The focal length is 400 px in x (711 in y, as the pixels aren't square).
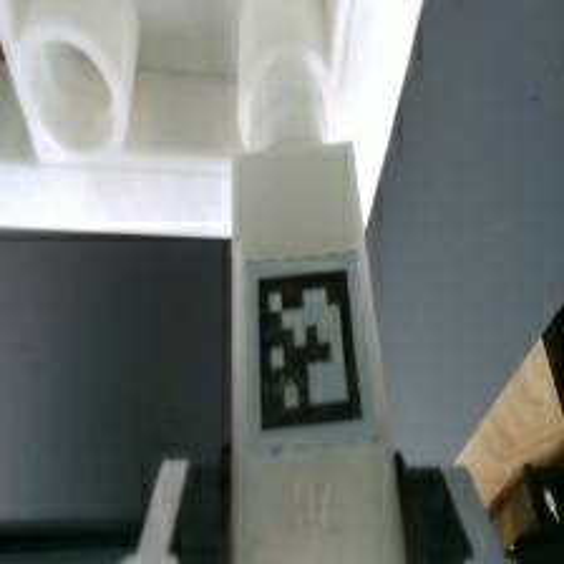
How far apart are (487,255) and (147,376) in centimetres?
21.7

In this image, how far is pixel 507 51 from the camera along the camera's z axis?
0.528 feet

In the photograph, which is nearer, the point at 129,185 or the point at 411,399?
the point at 129,185

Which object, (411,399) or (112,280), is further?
(411,399)

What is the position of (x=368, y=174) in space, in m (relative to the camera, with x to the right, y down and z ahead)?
(0.031, -0.022, 0.149)

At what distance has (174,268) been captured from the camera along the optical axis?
21.6 cm

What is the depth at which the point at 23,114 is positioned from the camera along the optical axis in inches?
5.05

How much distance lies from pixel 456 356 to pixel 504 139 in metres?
0.118

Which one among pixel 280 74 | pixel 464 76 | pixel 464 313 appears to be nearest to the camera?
pixel 280 74

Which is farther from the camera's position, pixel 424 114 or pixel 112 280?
pixel 112 280

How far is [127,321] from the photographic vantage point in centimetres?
23.8

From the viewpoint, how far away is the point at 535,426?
59.58 inches

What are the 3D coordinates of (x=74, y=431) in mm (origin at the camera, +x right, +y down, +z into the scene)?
(-161, 66, 304)

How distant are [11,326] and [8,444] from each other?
108 millimetres

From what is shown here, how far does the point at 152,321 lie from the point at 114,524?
231mm

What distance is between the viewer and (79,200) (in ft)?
0.483

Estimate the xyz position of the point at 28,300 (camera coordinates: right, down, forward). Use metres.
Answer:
(-0.143, 0.007, 0.222)

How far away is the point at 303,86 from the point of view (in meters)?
0.109

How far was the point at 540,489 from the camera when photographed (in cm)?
171.3

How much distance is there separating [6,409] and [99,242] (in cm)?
14.2

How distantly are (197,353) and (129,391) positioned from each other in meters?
0.057

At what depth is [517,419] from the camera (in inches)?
57.90

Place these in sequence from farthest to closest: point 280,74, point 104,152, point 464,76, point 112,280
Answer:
point 112,280, point 464,76, point 104,152, point 280,74
